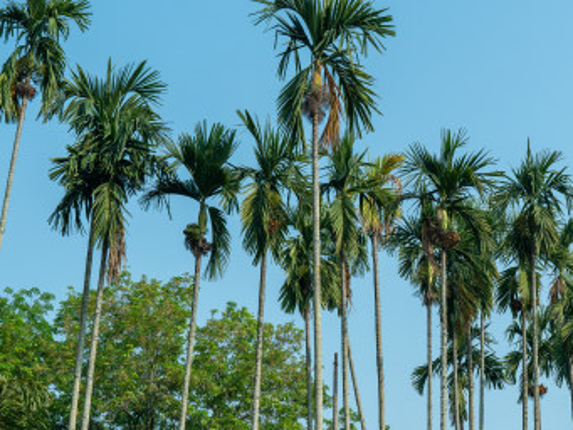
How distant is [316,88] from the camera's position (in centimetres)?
2084

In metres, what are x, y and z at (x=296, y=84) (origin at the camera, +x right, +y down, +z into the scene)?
(0.24, -2.73, 20.89)

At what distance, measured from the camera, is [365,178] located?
77.9ft

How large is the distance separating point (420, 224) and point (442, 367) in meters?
3.68

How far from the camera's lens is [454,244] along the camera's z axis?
24112mm

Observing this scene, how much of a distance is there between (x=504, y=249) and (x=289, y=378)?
11.8 metres

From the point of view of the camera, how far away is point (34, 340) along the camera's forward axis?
33215mm

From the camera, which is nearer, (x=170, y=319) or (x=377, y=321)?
(x=377, y=321)

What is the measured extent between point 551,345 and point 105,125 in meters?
15.7

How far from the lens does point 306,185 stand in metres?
23.8

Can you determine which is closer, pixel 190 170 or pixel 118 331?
pixel 190 170

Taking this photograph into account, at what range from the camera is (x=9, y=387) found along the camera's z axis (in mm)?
15946

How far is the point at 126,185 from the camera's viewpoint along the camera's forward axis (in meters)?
23.6

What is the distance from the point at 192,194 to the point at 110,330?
11994 mm

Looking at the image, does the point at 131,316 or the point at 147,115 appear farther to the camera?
the point at 131,316

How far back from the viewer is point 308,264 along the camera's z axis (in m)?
25.1

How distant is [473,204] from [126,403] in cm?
1497

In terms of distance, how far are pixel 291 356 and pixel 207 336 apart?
3.24 metres

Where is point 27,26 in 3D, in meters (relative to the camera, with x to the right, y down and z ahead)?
(-5.78, -4.26, 23.51)

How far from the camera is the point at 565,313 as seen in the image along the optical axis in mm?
28543

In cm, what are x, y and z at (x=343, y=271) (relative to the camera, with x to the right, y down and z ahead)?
(140, 137, 2370)
